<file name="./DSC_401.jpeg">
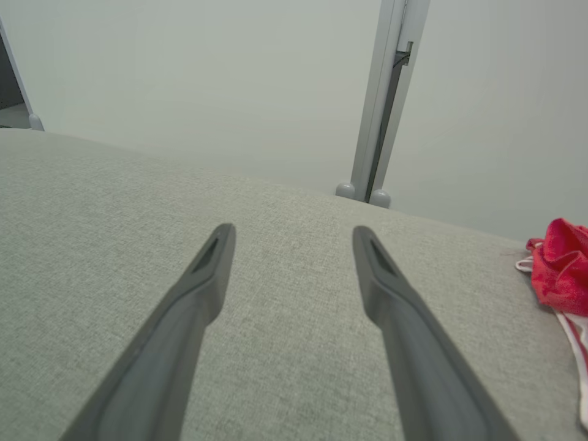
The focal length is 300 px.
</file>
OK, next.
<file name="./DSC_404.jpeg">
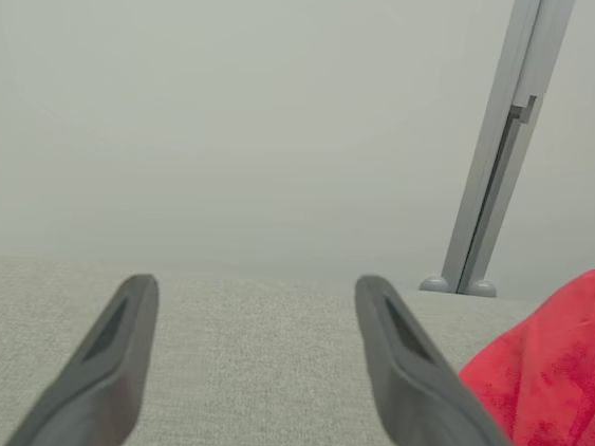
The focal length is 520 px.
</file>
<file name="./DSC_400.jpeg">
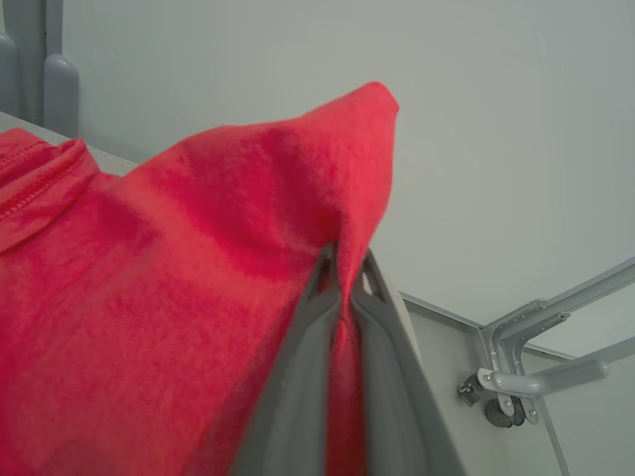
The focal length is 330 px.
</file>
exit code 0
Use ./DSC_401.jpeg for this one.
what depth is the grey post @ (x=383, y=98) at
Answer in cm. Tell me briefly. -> Estimated at 49.8 cm.
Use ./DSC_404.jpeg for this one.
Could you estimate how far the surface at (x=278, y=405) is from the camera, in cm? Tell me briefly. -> Roughly 28.0 cm from the viewpoint.
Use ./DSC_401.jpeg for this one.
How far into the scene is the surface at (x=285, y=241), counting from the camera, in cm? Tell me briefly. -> It's roughly 23.2 cm from the lens.
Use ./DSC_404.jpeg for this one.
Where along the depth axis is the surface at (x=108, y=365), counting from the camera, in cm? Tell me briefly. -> Maybe 7.8 cm.
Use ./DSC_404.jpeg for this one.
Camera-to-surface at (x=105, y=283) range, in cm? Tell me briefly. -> Somewhere near 40.3 cm.
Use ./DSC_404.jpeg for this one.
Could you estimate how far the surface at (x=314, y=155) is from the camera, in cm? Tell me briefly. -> Estimated at 67.7 cm.
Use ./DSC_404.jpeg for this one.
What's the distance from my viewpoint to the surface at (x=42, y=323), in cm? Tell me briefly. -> Its depth is about 33.4 cm.
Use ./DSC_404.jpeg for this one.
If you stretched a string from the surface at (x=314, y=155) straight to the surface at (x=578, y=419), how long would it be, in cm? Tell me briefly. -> approx 49.0 cm
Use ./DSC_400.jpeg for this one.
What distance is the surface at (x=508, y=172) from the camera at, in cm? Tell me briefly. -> Around 46.9 cm.
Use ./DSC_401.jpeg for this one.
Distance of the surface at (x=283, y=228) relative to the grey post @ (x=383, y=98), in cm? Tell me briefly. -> About 36.3 cm.
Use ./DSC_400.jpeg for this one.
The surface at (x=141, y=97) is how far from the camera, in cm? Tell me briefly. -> It's roughly 42.9 cm from the lens.
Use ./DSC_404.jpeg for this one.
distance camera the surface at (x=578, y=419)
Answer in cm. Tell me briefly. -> Looks like 23.0 cm.
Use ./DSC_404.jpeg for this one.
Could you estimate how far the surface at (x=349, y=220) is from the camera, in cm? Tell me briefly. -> I'd estimate 70.9 cm.
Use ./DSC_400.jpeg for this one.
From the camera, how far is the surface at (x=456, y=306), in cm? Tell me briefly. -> About 77.1 cm.
